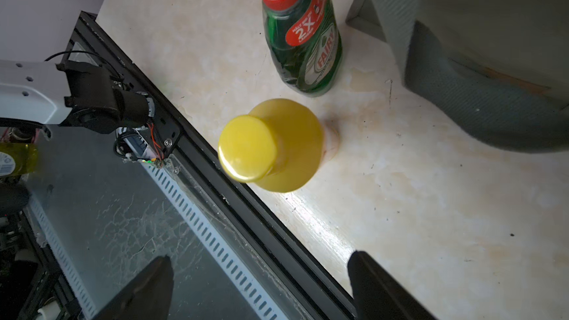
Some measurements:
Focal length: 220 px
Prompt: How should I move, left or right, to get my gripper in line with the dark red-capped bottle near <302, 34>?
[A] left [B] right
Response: [B] right

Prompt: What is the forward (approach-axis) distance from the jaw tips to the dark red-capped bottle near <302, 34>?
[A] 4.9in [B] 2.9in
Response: [A] 4.9in

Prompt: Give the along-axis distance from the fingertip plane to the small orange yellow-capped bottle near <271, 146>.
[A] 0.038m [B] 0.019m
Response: [B] 0.019m

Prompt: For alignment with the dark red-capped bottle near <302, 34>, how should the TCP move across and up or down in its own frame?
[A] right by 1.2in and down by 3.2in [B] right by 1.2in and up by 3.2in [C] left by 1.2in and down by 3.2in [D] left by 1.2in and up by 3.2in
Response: [B] right by 1.2in and up by 3.2in

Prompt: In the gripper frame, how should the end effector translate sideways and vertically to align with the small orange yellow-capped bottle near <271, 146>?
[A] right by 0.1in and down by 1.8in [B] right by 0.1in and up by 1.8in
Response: [B] right by 0.1in and up by 1.8in

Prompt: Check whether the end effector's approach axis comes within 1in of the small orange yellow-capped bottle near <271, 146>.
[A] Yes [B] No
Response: [B] No

